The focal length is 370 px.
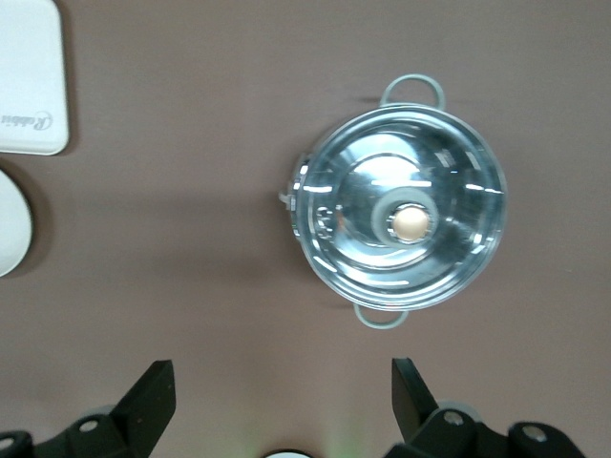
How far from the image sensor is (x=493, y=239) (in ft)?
1.436

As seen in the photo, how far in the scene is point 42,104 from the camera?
1.738 feet

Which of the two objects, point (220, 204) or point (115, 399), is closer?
point (220, 204)

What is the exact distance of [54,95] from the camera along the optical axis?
20.73 inches

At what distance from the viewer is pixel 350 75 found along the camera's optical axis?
515 mm

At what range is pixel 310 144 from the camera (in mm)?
536

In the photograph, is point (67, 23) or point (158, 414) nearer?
point (158, 414)

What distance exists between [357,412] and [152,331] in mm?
371

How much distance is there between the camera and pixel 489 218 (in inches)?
17.21

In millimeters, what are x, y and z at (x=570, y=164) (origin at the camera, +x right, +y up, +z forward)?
(383, 96, 534)

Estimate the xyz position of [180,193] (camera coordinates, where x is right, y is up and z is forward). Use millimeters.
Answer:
(-191, 56, 556)

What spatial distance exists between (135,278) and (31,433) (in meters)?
0.365

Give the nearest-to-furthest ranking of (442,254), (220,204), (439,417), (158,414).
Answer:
(439,417) < (158,414) < (442,254) < (220,204)

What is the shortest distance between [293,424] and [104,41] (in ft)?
2.185

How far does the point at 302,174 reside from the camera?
43.8 cm

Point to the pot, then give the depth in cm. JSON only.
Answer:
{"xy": [396, 210], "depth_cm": 37.8}

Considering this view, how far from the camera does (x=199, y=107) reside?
20.81 inches

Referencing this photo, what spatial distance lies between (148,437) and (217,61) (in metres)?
0.502
